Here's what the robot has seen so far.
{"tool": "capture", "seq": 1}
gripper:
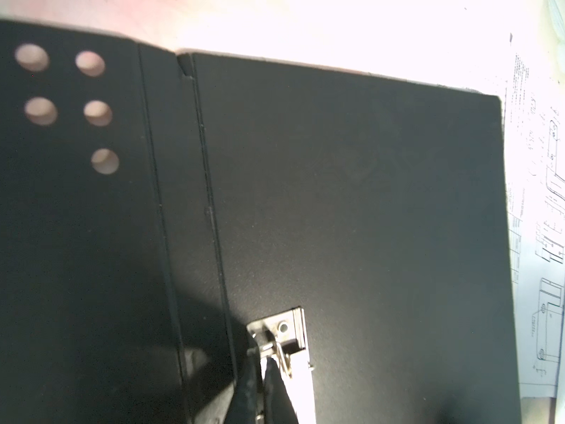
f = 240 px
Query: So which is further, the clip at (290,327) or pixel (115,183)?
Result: the clip at (290,327)
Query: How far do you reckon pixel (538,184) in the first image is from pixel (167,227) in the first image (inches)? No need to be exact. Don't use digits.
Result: fourteen inches
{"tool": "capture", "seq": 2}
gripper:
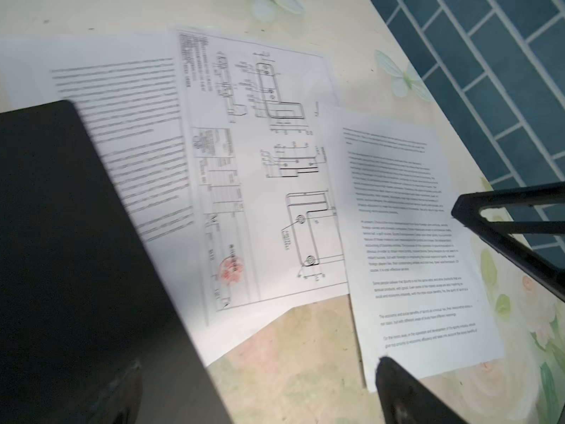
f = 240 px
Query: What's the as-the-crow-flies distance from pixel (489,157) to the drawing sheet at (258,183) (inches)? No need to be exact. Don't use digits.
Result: seventeen inches
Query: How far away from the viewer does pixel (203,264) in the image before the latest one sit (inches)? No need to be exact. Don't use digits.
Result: three inches
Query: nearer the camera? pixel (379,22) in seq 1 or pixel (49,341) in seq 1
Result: pixel (49,341) in seq 1
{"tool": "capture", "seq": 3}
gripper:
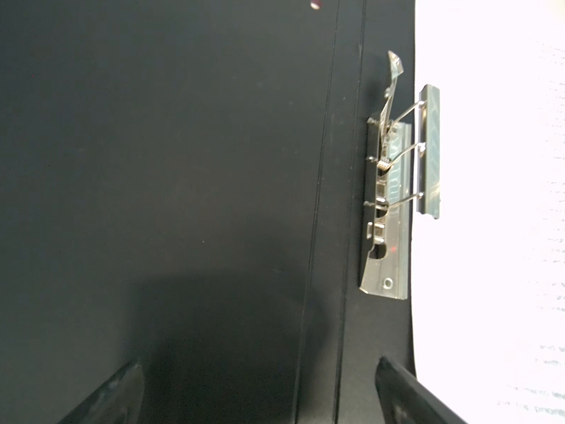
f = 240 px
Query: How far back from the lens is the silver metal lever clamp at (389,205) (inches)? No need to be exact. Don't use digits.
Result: five inches
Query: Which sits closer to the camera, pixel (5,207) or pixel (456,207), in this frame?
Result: pixel (5,207)
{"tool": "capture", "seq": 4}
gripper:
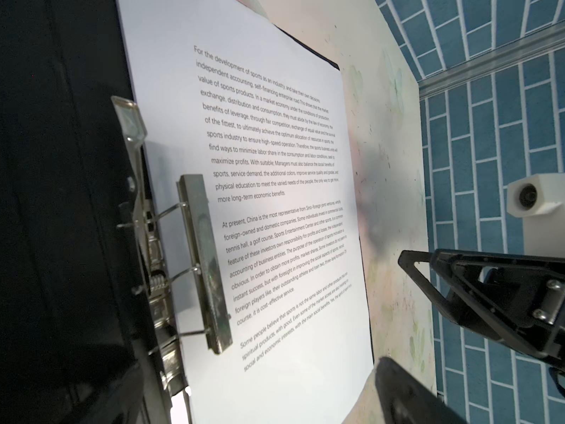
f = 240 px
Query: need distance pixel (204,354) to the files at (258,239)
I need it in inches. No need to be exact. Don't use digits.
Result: three inches
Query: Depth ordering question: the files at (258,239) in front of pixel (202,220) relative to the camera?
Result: nope
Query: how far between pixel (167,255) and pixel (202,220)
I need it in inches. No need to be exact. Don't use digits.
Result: one inch
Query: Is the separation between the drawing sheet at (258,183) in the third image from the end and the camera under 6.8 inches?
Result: nope
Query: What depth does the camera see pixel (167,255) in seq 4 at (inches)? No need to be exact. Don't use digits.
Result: four inches
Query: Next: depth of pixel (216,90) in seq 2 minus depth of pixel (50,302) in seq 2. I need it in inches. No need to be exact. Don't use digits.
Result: five inches
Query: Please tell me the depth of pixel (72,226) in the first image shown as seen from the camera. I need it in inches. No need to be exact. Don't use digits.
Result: three inches
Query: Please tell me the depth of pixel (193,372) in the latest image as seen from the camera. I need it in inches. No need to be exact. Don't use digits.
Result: four inches
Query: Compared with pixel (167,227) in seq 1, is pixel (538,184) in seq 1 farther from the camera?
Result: yep
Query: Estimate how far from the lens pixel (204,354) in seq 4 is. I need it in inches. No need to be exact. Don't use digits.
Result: four inches
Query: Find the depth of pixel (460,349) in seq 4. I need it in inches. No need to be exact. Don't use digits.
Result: twenty-four inches
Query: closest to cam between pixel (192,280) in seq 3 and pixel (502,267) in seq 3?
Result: pixel (192,280) in seq 3
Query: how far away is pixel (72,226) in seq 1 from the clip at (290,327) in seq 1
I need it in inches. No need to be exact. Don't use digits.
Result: four inches
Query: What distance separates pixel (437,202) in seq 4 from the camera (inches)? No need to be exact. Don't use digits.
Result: twenty-six inches
